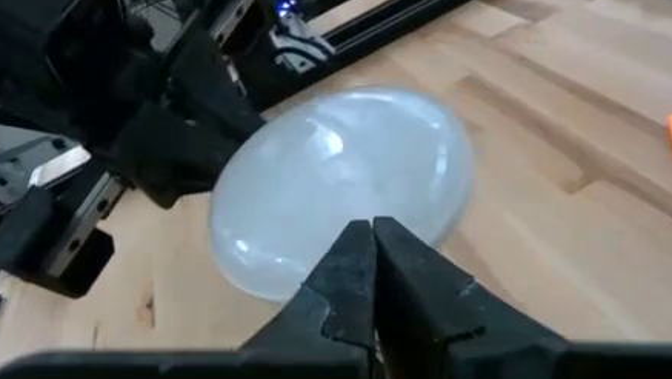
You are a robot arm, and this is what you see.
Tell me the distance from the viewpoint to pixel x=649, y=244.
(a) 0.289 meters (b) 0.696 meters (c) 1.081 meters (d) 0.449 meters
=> (a) 0.289 meters
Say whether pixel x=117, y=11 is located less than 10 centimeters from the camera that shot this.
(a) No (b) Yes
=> (a) No
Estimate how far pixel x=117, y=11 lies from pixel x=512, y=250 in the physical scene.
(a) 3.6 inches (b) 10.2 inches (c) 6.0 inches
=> (b) 10.2 inches
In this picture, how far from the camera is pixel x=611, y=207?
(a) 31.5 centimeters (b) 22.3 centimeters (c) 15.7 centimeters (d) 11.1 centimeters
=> (a) 31.5 centimeters
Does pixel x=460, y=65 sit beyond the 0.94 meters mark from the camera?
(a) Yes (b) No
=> (b) No
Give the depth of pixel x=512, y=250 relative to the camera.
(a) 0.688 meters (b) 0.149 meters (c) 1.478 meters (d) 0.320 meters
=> (d) 0.320 meters
